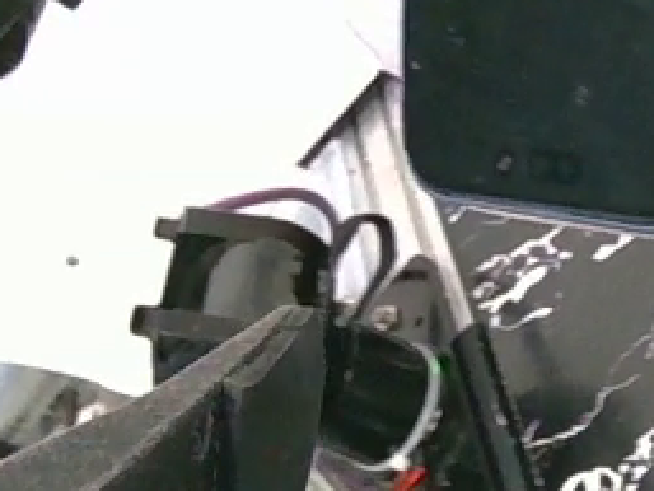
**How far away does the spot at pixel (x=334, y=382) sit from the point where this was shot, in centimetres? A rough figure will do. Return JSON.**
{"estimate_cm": 50}

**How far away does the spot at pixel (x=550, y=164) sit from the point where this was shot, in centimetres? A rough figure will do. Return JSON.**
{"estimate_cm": 17}

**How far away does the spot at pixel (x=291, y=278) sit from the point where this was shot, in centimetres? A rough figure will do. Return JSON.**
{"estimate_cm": 48}

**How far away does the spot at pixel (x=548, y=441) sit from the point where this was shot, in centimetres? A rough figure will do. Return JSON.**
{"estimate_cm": 47}

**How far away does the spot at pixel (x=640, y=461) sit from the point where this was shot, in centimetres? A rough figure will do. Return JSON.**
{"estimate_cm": 41}

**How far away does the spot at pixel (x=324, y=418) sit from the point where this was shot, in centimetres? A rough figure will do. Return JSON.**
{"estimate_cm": 50}

